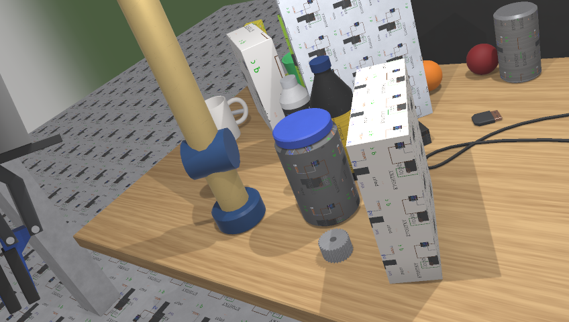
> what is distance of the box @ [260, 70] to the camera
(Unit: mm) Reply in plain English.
From the viewpoint of this photo, the box @ [260, 70] is 893mm away.
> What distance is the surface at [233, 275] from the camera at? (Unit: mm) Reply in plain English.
Along the camera's viewing axis, the surface at [233, 275] is 668mm out.
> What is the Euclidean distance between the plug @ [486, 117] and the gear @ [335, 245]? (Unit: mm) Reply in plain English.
The vector from the plug @ [486, 117] to the gear @ [335, 245] has a length of 347mm.
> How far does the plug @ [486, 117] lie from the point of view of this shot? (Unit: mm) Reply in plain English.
The estimated depth of the plug @ [486, 117] from the camera is 765mm.
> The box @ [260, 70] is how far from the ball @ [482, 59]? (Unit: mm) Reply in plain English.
distance from the ball @ [482, 59] to the box @ [260, 70] is roughly 403mm
